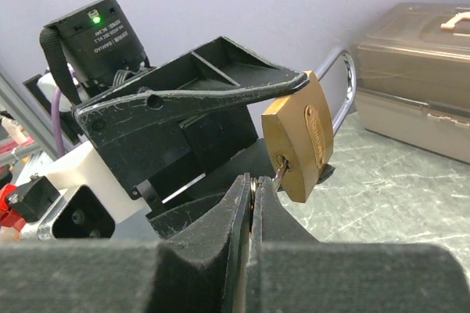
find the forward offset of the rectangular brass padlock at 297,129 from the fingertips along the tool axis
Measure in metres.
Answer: 0.030 m from the fingertips.
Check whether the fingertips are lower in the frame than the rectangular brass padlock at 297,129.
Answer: Yes.
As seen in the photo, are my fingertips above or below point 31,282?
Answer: The fingertips appear above point 31,282 in the photo.
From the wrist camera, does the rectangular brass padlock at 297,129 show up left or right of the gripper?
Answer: Right for the rectangular brass padlock at 297,129.
